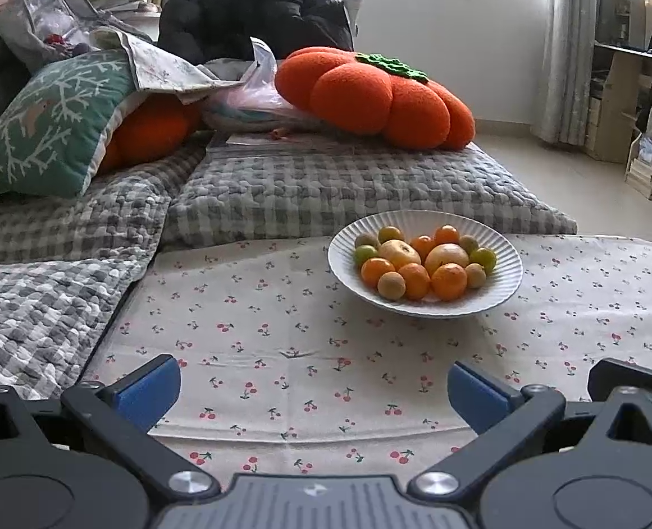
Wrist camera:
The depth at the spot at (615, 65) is 178.5 centimetres.
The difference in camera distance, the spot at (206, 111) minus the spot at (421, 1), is -130.6 centimetres.
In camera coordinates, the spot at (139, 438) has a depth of 7.0 centimetres.
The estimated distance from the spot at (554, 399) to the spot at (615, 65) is 263.9 centimetres.
